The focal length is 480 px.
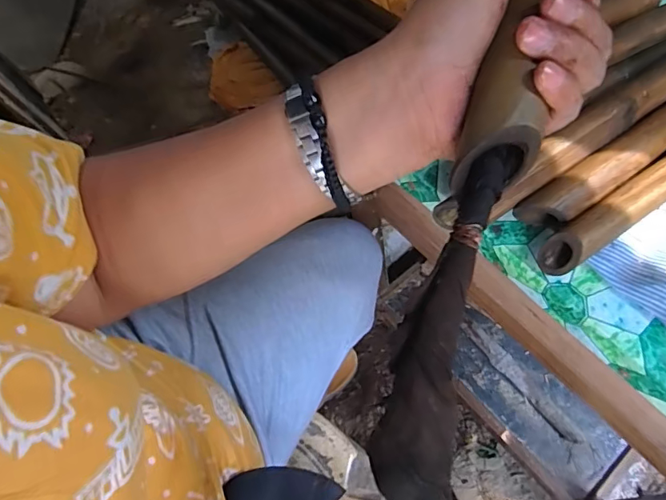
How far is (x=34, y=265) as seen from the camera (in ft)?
0.813

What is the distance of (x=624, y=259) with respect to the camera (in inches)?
14.33

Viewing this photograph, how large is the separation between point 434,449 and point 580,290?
263 millimetres

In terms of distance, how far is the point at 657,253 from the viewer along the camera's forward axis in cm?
36.3

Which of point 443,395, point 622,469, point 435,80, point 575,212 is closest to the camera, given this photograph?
point 443,395

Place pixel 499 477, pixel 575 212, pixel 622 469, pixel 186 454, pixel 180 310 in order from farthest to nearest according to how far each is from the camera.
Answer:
pixel 499 477 > pixel 622 469 > pixel 180 310 > pixel 575 212 > pixel 186 454

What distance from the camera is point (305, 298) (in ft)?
1.736

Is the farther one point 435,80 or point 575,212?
point 575,212

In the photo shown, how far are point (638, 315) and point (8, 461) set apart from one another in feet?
1.267

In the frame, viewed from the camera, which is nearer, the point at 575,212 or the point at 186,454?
the point at 186,454

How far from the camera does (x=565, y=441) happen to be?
787 mm

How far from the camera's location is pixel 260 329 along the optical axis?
49.6 centimetres

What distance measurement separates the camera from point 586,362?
0.403 metres

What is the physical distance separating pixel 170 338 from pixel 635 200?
1.397ft

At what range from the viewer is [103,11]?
5.675ft

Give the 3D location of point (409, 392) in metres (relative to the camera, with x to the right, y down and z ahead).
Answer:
(0.028, 0.051, 0.172)

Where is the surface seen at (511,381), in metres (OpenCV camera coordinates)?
(0.313, 0.229, 0.822)

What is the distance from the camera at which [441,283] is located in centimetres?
18.7

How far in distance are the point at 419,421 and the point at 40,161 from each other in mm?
225

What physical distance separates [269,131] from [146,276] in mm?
114

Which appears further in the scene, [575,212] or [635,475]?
[635,475]

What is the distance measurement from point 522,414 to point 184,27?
4.609ft

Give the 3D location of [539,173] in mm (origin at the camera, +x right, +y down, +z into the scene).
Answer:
(165, -61, 362)
